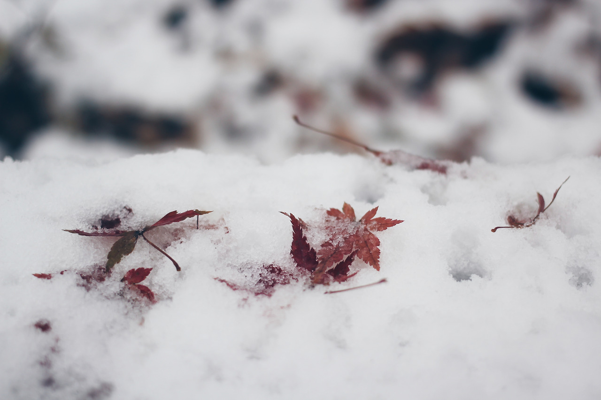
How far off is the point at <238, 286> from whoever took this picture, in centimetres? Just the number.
13.5
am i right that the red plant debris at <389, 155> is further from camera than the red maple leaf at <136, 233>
Yes
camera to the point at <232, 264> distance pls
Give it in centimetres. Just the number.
14.2
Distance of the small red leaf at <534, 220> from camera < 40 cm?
Yes
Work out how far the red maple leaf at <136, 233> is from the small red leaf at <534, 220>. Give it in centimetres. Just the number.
16.6
